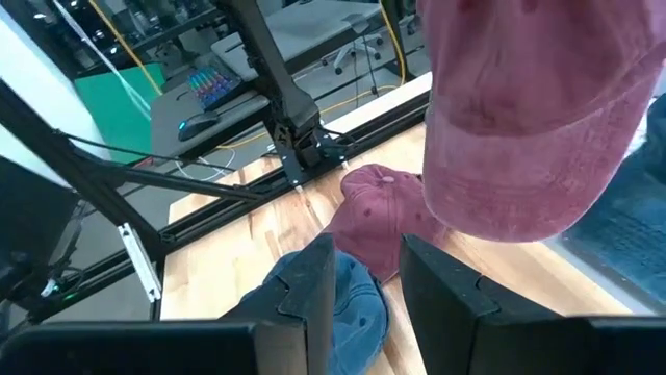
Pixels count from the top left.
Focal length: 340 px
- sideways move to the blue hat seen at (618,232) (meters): 0.19 right
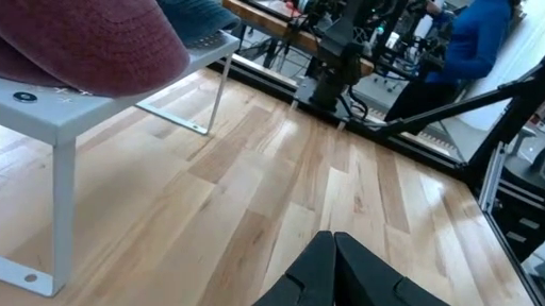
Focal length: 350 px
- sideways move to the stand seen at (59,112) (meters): 0.13 left
